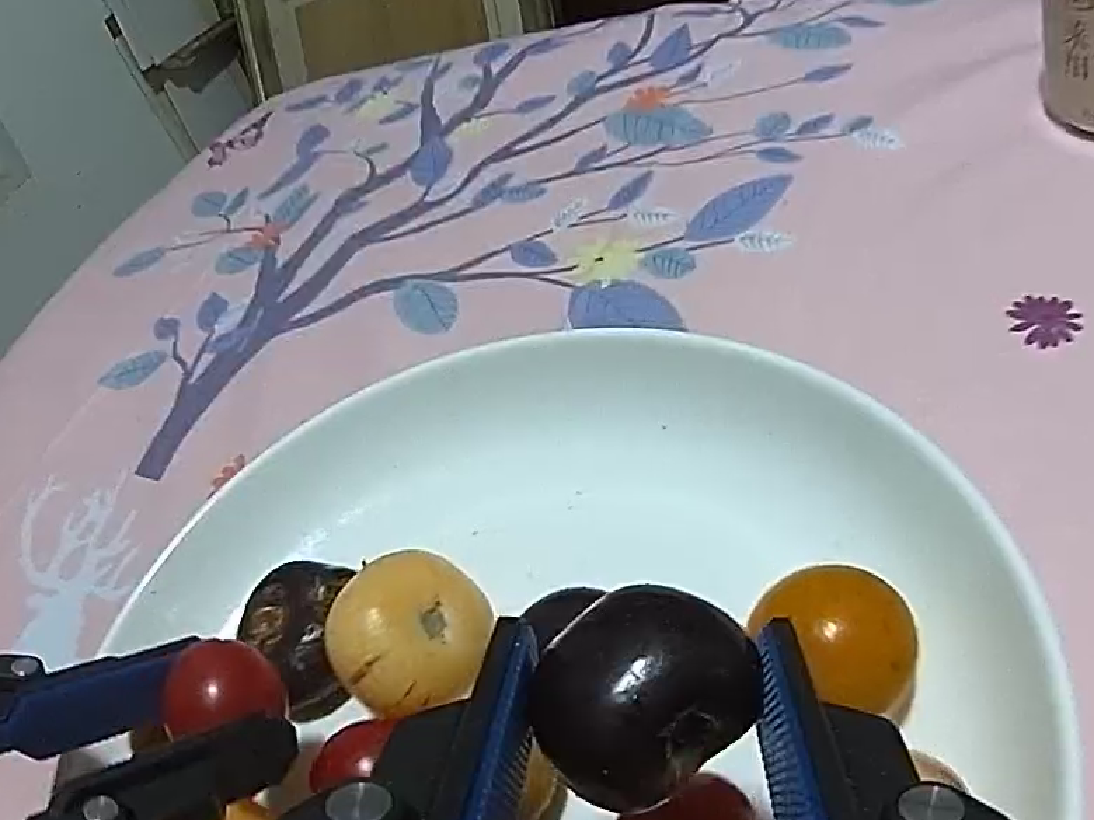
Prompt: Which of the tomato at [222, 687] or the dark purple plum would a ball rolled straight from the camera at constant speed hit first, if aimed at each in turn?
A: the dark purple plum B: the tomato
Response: A

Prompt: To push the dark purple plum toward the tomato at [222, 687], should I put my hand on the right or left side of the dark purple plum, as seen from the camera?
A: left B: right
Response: B

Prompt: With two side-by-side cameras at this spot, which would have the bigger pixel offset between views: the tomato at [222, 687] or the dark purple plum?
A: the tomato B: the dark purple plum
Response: B

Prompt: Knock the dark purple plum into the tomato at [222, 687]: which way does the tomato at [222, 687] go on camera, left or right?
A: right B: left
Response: B

